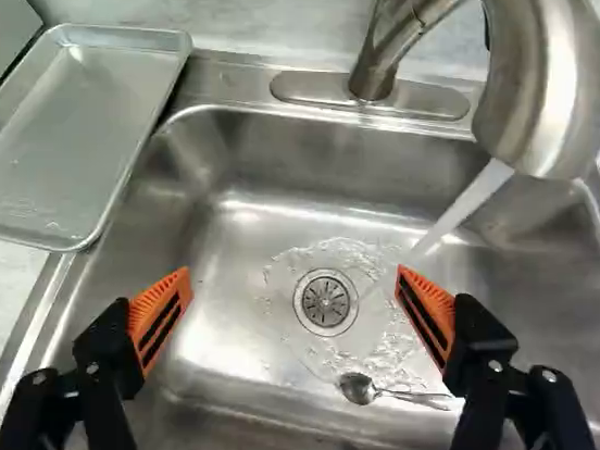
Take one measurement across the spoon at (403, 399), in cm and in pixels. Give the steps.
Real size ≈ 16.7 cm
Opposite edges: (339, 384), (449, 410)
Size in pixels = sqrt((449 - 339)^2 + (410 - 384)^2) = 113 px
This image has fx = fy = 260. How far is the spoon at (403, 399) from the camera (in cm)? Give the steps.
Distance = focal length * real size / size in pixels = 260 * 16.7 / 113 = 38.4 cm
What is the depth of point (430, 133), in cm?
32.7
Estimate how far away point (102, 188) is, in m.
0.293
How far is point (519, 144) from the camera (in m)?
0.107
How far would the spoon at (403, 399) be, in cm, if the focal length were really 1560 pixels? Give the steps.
Distance = focal length * real size / size in pixels = 1560 * 16.7 / 113 = 230.5 cm
